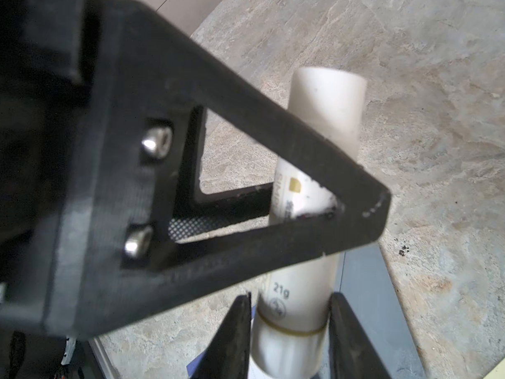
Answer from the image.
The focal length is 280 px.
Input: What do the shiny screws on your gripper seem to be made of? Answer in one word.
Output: Metal
Input: From fingertips to the white glue stick at pixel <326, 110>, what's the distance?
Output: 6.4cm
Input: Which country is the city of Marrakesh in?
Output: Marrakesh is in Morocco.
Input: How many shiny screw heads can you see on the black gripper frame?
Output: Two screw heads
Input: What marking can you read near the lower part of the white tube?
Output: It is marked "21g".
